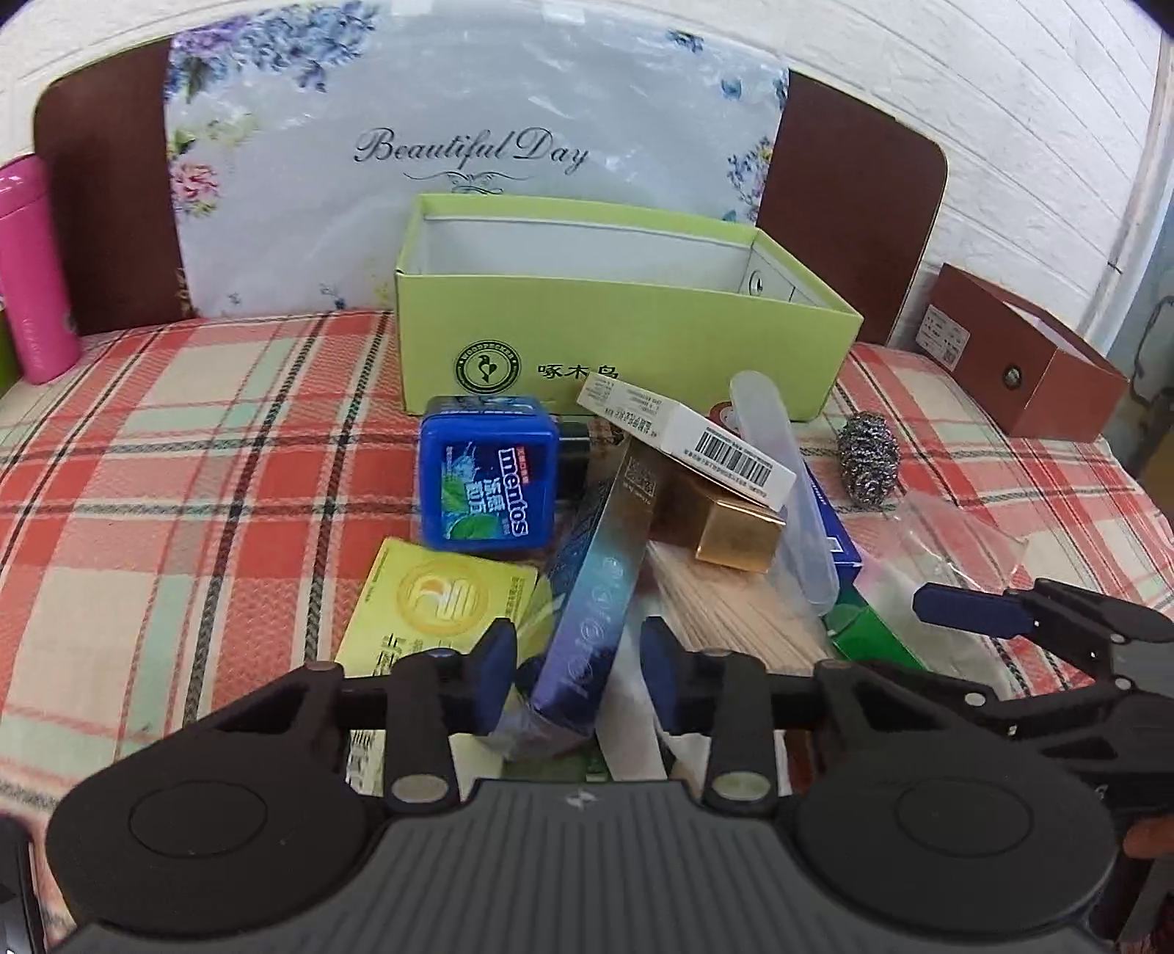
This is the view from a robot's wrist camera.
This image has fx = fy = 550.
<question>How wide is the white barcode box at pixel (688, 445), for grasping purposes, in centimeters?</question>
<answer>1.9 cm</answer>
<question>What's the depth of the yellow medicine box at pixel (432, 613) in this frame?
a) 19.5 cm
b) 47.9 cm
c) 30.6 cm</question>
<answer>a</answer>
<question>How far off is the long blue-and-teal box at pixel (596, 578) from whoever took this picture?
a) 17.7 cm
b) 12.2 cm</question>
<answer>a</answer>
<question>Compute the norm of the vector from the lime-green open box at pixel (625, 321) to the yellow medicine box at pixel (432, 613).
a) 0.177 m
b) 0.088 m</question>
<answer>a</answer>
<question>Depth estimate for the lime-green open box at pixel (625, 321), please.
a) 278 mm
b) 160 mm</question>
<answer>a</answer>
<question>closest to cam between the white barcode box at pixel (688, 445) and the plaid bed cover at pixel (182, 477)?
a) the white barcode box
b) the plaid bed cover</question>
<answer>a</answer>
